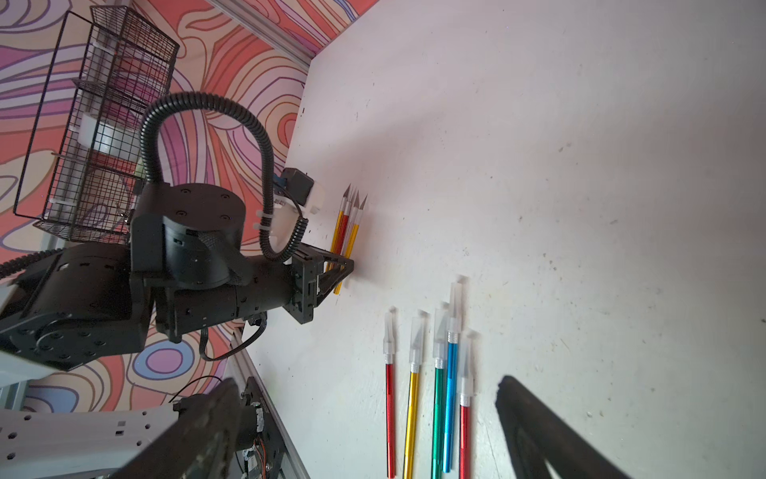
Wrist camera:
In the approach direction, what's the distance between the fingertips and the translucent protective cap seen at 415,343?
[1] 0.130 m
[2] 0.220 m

1

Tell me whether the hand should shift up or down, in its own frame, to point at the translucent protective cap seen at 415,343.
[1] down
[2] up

1

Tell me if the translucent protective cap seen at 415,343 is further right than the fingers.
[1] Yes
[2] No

1

